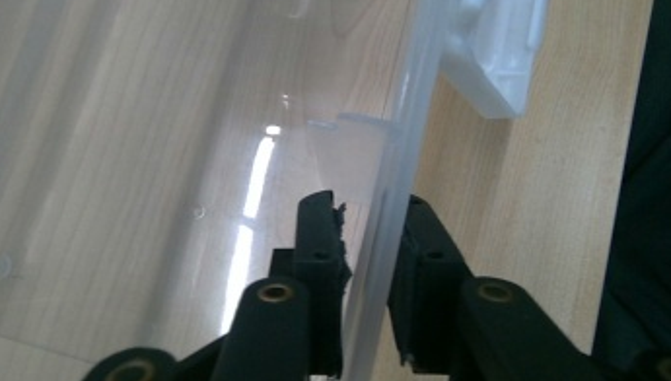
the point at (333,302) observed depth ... 8 cm
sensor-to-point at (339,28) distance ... 20 cm
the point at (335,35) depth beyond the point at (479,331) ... 13 cm
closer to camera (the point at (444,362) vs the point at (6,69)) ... the point at (444,362)
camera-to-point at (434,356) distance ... 8 cm
